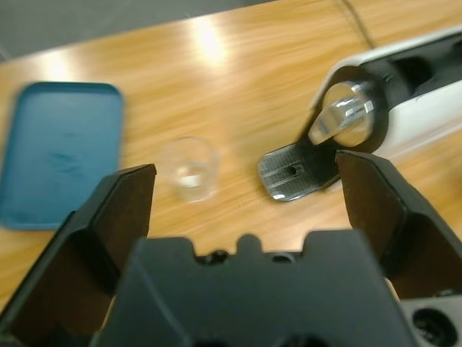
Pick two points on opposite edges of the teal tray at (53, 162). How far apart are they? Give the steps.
Actual size ≈ 17.3 cm
Edge pixels: (2, 153), (121, 160)
Size in pixels = √((121 - 2)² + (160 - 153)²) = 119 px
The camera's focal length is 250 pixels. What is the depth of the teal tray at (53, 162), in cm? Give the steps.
Depth = focal length · actual size / size in pixels = 250 · 17.3 / 119 = 36.3 cm
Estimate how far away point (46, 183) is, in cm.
36.6
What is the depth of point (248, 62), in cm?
47.8
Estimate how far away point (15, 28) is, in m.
1.29
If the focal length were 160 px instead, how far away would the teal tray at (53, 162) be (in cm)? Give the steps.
Depth = focal length · actual size / size in pixels = 160 · 17.3 / 119 = 23.3 cm
